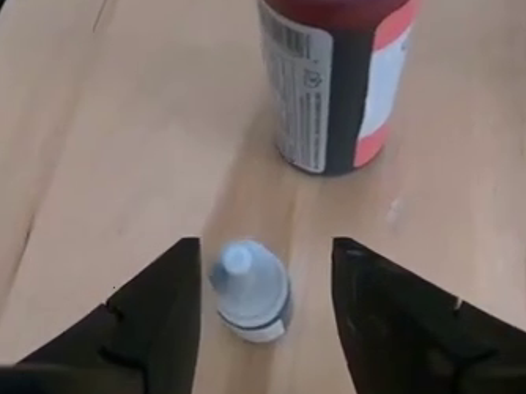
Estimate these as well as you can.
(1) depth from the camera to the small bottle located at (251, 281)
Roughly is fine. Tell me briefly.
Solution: 0.10 meters or so.
